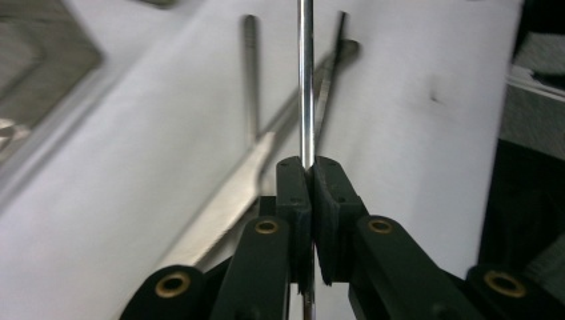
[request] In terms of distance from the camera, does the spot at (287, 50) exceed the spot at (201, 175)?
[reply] Yes
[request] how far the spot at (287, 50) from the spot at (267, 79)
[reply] 32 mm
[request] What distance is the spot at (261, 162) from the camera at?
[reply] 182 mm
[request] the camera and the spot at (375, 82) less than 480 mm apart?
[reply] Yes
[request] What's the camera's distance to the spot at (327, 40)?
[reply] 225 mm
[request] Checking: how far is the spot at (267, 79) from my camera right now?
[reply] 208 mm
